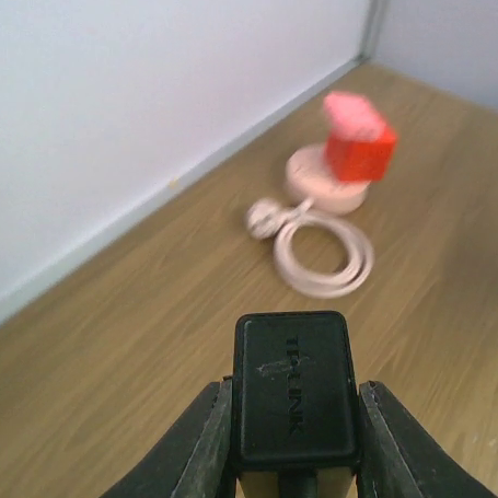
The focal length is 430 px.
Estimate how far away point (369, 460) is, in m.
0.084
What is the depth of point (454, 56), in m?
0.769
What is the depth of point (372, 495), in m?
0.083
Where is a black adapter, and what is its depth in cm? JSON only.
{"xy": [294, 430], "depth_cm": 8.2}
